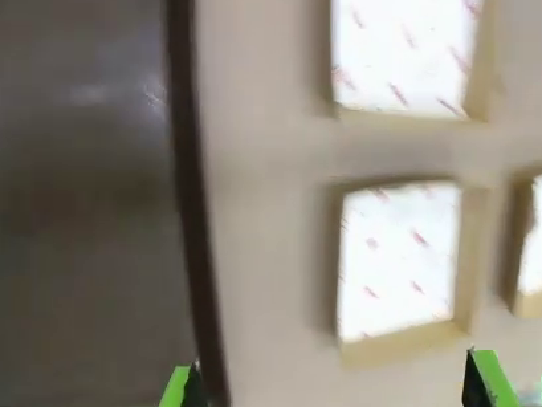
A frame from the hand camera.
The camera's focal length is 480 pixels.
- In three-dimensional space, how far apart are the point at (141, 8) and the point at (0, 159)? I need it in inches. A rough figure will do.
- 5 in.
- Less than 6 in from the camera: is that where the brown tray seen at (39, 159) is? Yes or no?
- No.
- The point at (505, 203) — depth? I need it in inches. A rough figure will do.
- 16 in.
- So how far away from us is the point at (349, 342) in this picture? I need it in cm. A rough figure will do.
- 39 cm.
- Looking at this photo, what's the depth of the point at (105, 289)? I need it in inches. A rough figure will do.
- 13 in.
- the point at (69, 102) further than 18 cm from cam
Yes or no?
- Yes.
